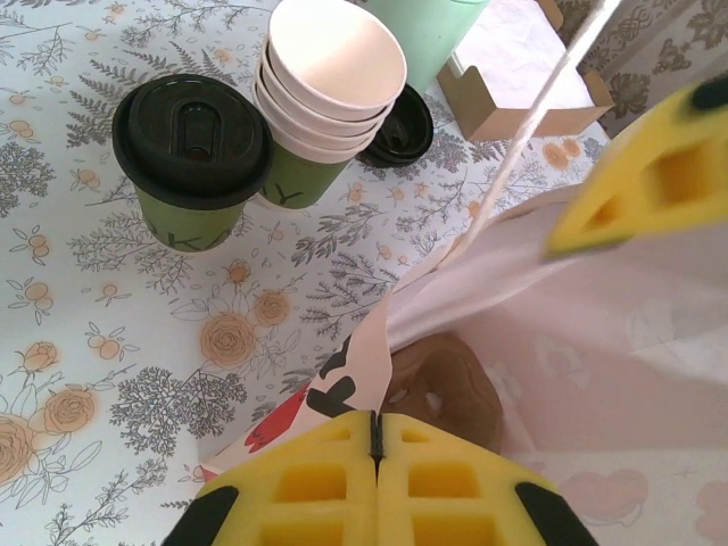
1. If they were matching objects, which would take up more pixels in this wrist-camera shot, the loose black lid or the takeout coffee?
the takeout coffee
2. A robot ignoring depth compares the image sizes of the takeout coffee and the loose black lid. Would it overestimate or underestimate the true size of the takeout coffee relative to the loose black lid?
overestimate
3. Suppose wrapping paper unrolled sideways across the frame reached the loose black lid first and the takeout coffee second. Which edge, left or right, did it start at?
right
4. If this image were mirrored top-to-bottom, would the loose black lid then be to the left or right of the takeout coffee?
right
